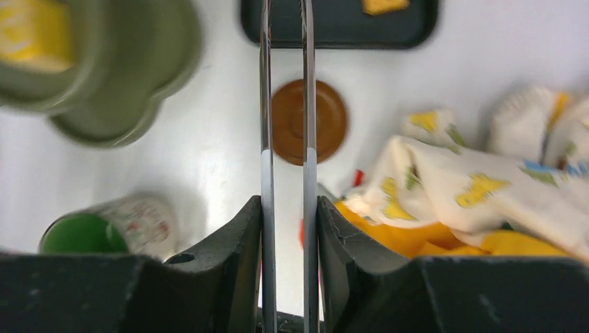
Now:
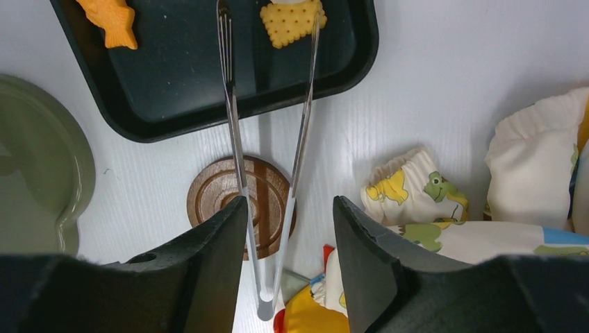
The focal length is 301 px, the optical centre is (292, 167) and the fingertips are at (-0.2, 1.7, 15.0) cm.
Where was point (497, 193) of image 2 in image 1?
[496, 140]
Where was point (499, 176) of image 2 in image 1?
[499, 129]
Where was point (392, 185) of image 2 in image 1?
[427, 117]
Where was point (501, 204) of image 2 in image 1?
[498, 147]
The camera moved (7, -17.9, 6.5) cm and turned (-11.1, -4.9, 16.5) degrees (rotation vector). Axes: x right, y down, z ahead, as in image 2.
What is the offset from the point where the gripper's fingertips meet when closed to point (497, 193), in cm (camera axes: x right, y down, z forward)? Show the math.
Same point in image 1: (496, 140)
Lens distortion: small
With the camera's turn undone = (496, 140) rotated by (11.1, 4.9, -16.5) degrees = (522, 7)
Parallax in y = 7 − 193 = -186 px
Pixels from centre = 7 − 167 = -160 px
Depth = (focal length × move down − pixels from centre × move ahead) / parallax = (301 × (-17.9) − (-160) × 6.5) / (-186) = (-5387.9 − (-1040)) / (-186) = -4347.9 / (-186) = 23.4 cm
Right of the camera ≈ 16.1 cm
Down from the camera ≈ 2.1 cm
From the fingertips = (right, down, depth) − fingertips = (16.1, 2.1, 23.4) − (-0.2, 1.7, 15.0) = (16.3, 0.4, 8.4) cm
Between the fingers? no
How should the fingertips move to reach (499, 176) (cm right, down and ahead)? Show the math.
Same point in image 1: (499, 129)
Lens distortion: small
With the camera's turn undone = (499, 129) rotated by (11.1, 4.9, -16.5) degrees = (524, -7)
Parallax in y = -7 − 176 = -183 px
Pixels from centre = -7 − 167 = -174 px
Depth = (focal length × move down − pixels from centre × move ahead) / parallax = (301 × (-17.9) − (-174) × 6.5) / (-183) = (-5387.9 − (-1131)) / (-183) = -4256.9 / (-183) = 23.3 cm
Right of the camera = (x − centre x) × depth / focal length = (499 − 292) × 23.3 / 301 = 16.0 cm
Down from the camera = (y − centre y) × depth / focal length = (176 − 167) × 23.3 / 301 = 0.7 cm
From the fingertips = (right, down, depth) − fingertips = (16.0, 0.7, 23.3) − (-0.2, 1.7, 15.0) = (16.2, -1.0, 8.3) cm
Between the fingers? no
